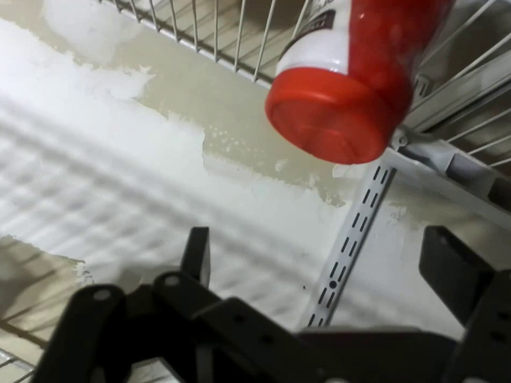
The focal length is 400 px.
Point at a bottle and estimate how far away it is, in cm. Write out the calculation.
Location: (386, 43)
Opposite edges: (294, 37), (413, 87)
Apparent size = √((413 − 294)² + (87 − 37)²) = 129 px
Real size ≈ 5.8 cm
Depth = focal length × real size / apparent size = 400 × 5.8 / 129 = 18.0 cm
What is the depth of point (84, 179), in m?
0.451
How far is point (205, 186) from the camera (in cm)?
46.1
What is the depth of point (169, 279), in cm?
11.5
